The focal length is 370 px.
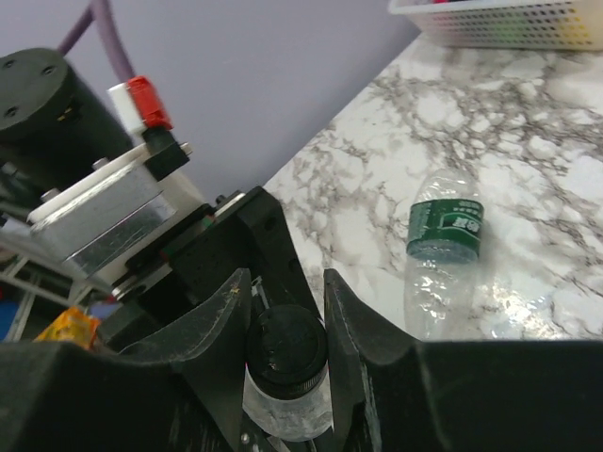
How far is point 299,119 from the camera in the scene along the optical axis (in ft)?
2.417

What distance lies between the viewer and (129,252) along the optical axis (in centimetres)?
16.8

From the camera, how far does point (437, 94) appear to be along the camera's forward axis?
56.3 centimetres

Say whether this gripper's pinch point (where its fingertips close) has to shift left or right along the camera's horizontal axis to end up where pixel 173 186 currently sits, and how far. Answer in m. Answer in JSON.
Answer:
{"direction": "left", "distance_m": 0.052}

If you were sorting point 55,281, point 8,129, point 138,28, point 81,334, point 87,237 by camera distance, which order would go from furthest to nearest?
point 55,281
point 81,334
point 138,28
point 8,129
point 87,237

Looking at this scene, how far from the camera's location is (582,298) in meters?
0.307

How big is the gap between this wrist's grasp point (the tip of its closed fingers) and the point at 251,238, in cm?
4.9

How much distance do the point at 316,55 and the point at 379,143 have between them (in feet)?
0.752

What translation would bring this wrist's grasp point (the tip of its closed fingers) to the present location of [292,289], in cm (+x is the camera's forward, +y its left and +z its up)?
(5.9, 0.0, -1.5)

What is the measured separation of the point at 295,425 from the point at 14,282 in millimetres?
2625

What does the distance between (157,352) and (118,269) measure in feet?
0.376

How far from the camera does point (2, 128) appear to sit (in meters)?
0.157

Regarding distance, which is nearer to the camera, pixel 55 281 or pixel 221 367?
pixel 221 367

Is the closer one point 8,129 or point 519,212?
point 8,129

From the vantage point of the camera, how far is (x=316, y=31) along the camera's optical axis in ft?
2.166

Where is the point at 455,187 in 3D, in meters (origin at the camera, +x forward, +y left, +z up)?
(0.390, -0.160, 0.043)

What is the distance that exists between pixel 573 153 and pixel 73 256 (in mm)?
447

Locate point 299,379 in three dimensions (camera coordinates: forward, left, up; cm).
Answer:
(11.9, 0.2, -4.9)

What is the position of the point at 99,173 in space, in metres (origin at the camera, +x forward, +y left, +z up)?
(0.126, 0.070, 0.019)

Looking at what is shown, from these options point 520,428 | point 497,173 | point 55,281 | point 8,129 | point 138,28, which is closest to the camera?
point 520,428

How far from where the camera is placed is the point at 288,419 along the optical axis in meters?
0.160

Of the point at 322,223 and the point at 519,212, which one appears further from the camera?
the point at 322,223

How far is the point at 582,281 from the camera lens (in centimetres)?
31.4

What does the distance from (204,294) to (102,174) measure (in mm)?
97

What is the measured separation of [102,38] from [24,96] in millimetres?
60

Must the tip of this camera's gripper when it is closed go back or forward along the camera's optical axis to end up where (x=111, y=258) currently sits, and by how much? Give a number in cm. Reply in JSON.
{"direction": "back", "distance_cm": 2.6}

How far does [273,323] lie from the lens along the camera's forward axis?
12.8 centimetres
